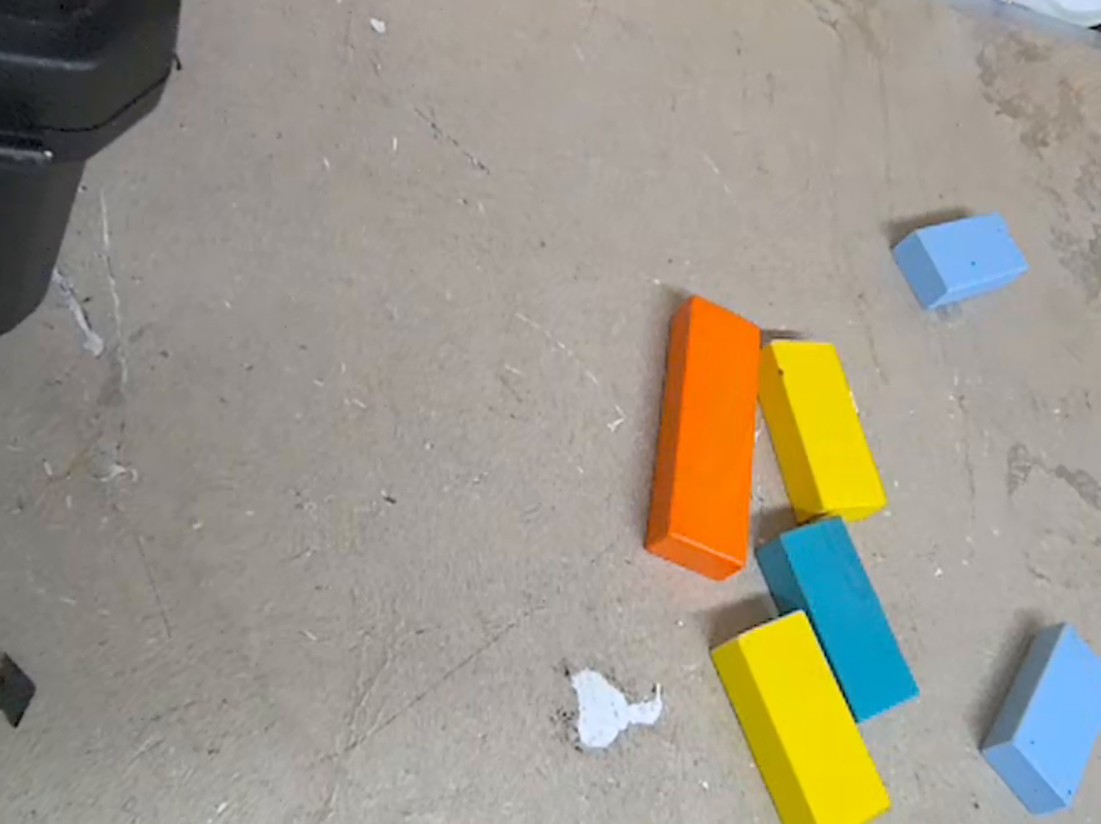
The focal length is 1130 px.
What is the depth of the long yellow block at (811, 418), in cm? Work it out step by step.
Actual size ≈ 6.1 cm
Opposite edges: (785, 340), (844, 517)
Apparent size = sqrt((844 - 785)^2 + (517 - 340)^2) = 187 px
Depth = focal length * actual size / apparent size = 1130 * 6.1 / 187 = 36.9 cm
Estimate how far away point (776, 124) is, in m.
0.47
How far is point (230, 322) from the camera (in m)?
0.31
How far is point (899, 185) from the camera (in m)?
0.50
